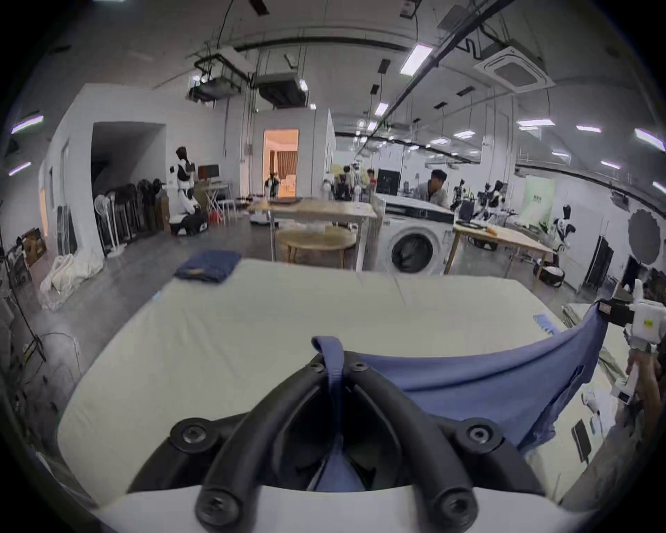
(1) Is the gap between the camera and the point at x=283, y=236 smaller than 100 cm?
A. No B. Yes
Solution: A
